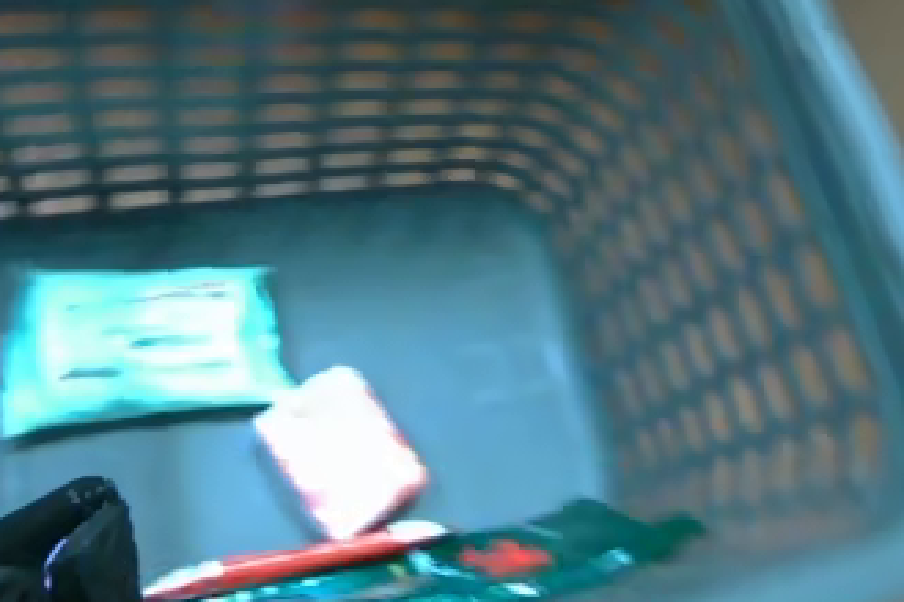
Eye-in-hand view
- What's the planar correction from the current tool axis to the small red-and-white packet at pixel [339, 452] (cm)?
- 11.3 centimeters left, 23.1 centimeters down
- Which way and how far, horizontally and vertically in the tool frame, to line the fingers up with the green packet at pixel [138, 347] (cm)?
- 20.7 centimeters left, 17.7 centimeters down
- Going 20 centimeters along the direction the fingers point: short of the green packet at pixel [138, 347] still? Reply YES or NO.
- YES
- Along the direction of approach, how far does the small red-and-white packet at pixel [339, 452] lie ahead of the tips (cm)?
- roughly 27.5 centimeters
